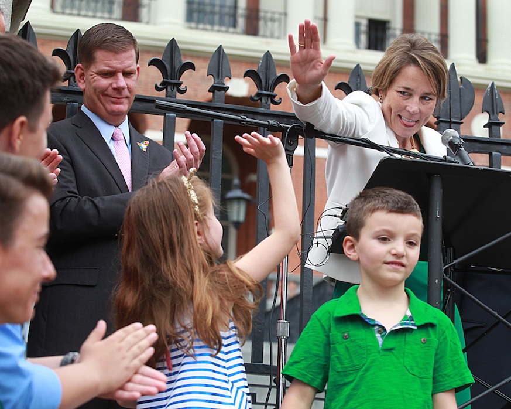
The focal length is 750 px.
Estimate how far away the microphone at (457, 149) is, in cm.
282.0
